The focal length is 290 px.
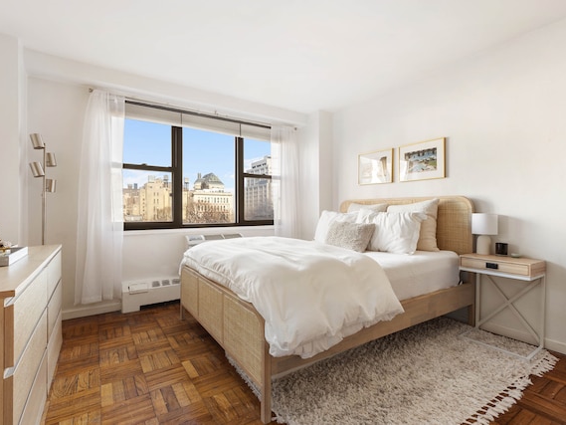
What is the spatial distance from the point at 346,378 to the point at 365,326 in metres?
0.36

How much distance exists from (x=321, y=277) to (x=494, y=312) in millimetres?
1935

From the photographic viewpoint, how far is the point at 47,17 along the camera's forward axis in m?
2.16

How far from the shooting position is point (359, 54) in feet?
8.80

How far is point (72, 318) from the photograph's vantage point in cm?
288

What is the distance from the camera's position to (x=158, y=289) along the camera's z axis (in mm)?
3206

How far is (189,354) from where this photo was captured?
2.17m

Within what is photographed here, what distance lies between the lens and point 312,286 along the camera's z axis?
1.57 meters

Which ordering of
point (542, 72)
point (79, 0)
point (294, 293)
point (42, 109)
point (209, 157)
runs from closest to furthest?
1. point (294, 293)
2. point (79, 0)
3. point (542, 72)
4. point (42, 109)
5. point (209, 157)

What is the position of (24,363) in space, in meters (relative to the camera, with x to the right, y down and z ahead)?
(-1.06, 0.62, 1.18)

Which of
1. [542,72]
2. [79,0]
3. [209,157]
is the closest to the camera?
[79,0]

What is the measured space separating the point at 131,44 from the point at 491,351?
3862 millimetres

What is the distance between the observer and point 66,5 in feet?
6.67

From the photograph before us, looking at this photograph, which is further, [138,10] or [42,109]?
[42,109]

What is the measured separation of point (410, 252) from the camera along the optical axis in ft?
8.32

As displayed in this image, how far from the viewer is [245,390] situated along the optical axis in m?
1.74

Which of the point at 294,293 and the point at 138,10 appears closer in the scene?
the point at 294,293

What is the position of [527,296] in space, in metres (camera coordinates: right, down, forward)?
(2.04, 0.70, 2.43)

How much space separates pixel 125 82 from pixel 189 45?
0.98 metres

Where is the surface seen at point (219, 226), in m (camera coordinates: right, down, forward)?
(-0.88, 0.19, 3.98)

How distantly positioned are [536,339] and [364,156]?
2478mm

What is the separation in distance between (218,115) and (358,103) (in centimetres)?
188

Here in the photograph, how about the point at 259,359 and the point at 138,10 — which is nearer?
the point at 259,359
